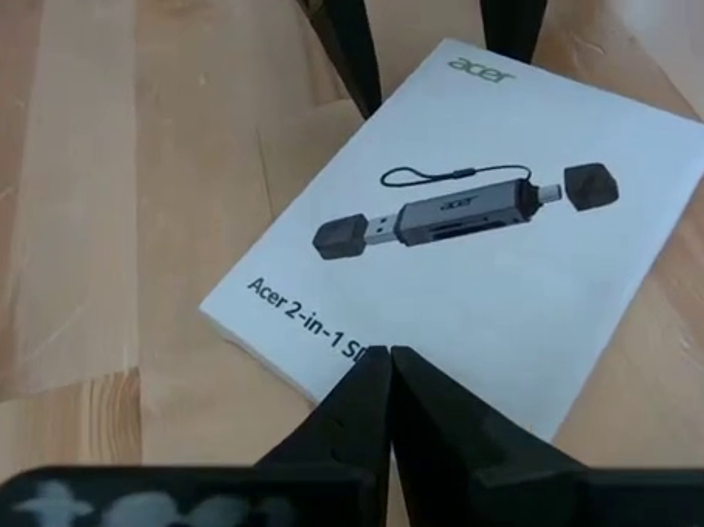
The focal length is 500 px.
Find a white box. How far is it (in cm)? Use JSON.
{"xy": [503, 299], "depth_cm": 12.2}
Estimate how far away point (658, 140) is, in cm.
13.7
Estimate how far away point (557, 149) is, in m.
0.141
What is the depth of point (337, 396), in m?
0.080
